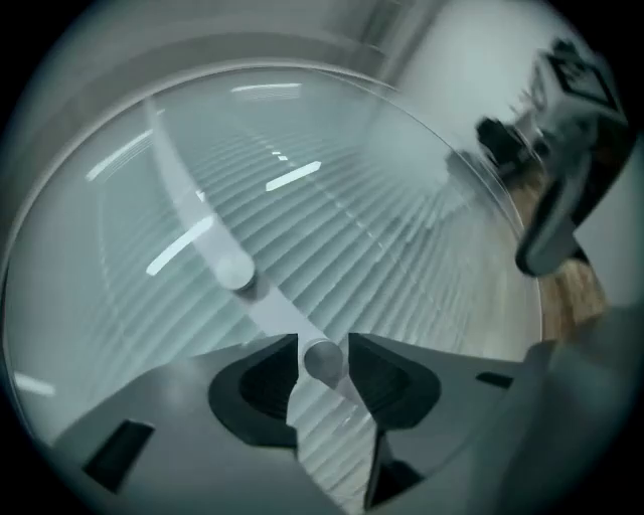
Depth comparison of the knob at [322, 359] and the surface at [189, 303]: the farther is the surface at [189, 303].
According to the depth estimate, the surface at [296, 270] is 16.8 cm from the camera.
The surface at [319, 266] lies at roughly 17.6 cm from the camera.
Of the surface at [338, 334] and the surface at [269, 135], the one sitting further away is the surface at [269, 135].
